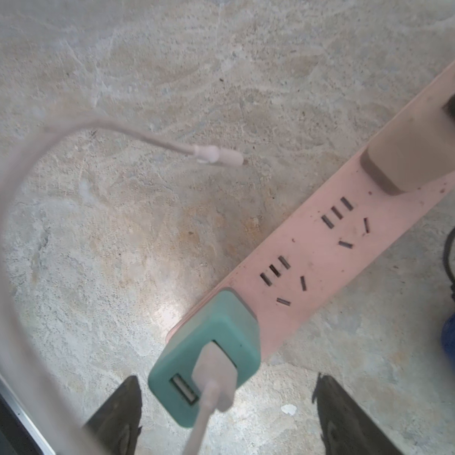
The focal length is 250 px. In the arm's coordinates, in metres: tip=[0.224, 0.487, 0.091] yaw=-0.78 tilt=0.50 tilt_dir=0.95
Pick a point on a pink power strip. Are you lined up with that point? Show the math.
Pink power strip: at (349, 222)
Going straight down, the gripper lands at: (229, 387)
Offset right in the picture ~ 0.059 m
Offset up in the picture ~ 0.061 m
Picture right, in the arm's axes = (cos(yaw), sin(yaw)) = (cos(-0.78), sin(-0.78)) = (0.711, -0.703)
Picture up, in the arm's axes = (-sin(yaw), cos(yaw)) = (0.703, 0.711)
Move = offset right * picture right + offset up * picture up = 0.059 * (0.711, -0.703) + 0.061 * (0.703, 0.711) = (0.085, 0.002) m
Goal = tip + move = (0.224, 0.487) + (0.085, 0.002) = (0.309, 0.489) m
Distance to move = sqrt(0.085**2 + 0.002**2) = 0.085 m
Lined up (within 0.02 m)? 0.085 >= 0.02, so no
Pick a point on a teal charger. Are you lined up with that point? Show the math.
Teal charger: at (225, 324)
Going straight down, the gripper lands at: (229, 387)
Offset right in the picture ~ -0.001 m
Offset up in the picture ~ 0.023 m
Picture right, in the arm's axes = (cos(yaw), sin(yaw)) = (cos(-0.78), sin(-0.78)) = (0.711, -0.703)
Picture up, in the arm's axes = (-sin(yaw), cos(yaw)) = (0.703, 0.711)
Move = offset right * picture right + offset up * picture up = -0.001 * (0.711, -0.703) + 0.023 * (0.703, 0.711) = (0.015, 0.017) m
Goal = tip + move = (0.224, 0.487) + (0.015, 0.017) = (0.239, 0.504) m
Distance to move = sqrt(0.015**2 + 0.017**2) = 0.023 m
Lined up (within 0.02 m)? 0.023 >= 0.02, so no
